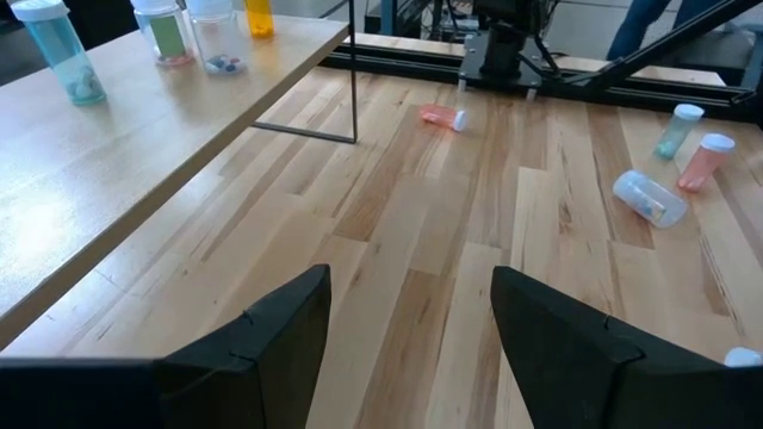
### Tell me the sideways offset of the pink bottle located at (717, 144) relative to the end effector.
[1] 32.6 centimetres left
[2] 32.6 centimetres right
2

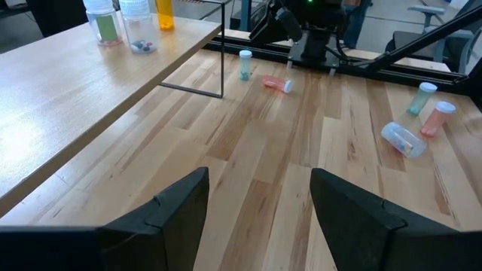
### Tell me the sideways offset of the orange bottle located at (166, 15) relative to the end effector.
[1] 12.5 centimetres left
[2] 12.5 centimetres right
1

